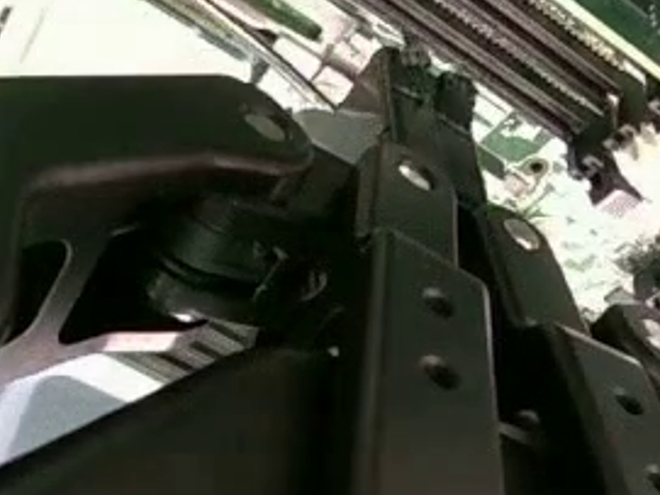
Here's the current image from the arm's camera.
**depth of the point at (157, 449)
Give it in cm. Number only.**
7.5

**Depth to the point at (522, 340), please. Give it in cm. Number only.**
11.4

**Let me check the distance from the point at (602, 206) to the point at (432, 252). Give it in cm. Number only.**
7.8

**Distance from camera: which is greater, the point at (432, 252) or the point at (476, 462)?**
point at (432, 252)

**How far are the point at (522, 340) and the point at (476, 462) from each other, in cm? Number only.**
3.5

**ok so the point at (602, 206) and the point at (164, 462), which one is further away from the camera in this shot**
point at (602, 206)

